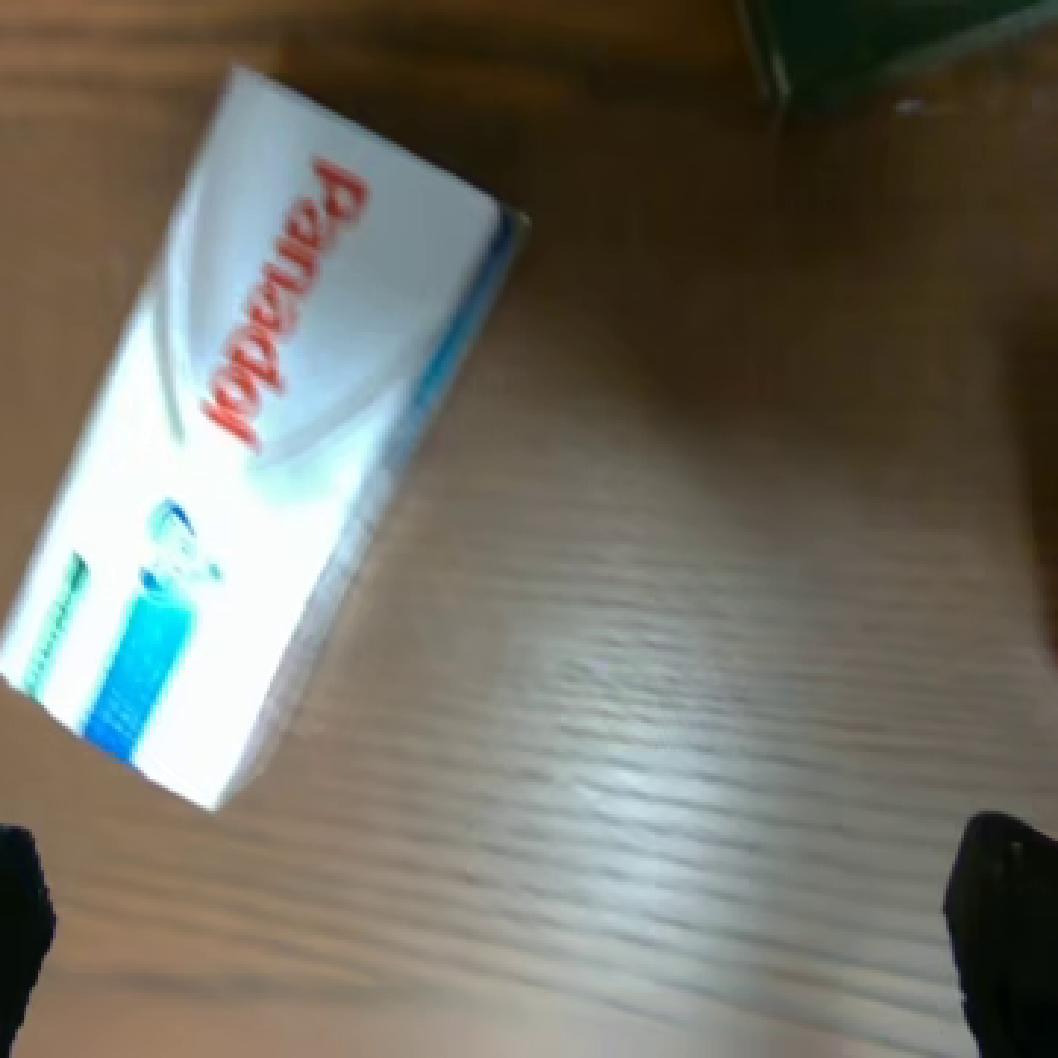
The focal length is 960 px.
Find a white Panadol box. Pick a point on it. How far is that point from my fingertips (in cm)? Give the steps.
Where the fingertips would meet: at (466, 868), depth ~ 9.5 cm
White Panadol box: at (333, 263), depth ~ 15.5 cm
Ahead = object depth - fingertip depth = 15.5 - 9.5 = 6.0 cm
Right of the fingertips ~ -2.2 cm
Down from the fingertips ~ -7.7 cm
Distance = sqrt(ahead**2 + right**2 + down**2) = sqrt(6.0**2 + (-2.2)**2 + (-7.7)**2) = 10.0 cm
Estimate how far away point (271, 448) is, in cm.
16.3
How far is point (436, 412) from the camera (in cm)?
18.1
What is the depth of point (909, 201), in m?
0.157
